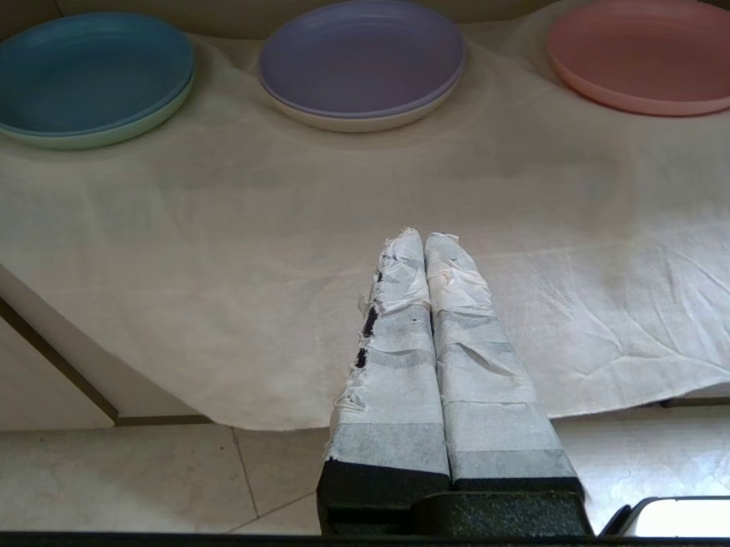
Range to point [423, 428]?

approximately 3.0 inches

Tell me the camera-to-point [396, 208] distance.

approximately 16.6 inches

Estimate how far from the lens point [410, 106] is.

approximately 16.8 inches

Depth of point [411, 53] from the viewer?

approximately 20.1 inches

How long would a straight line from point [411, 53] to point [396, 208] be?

approximately 7.7 inches

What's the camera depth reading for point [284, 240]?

approximately 16.8 inches

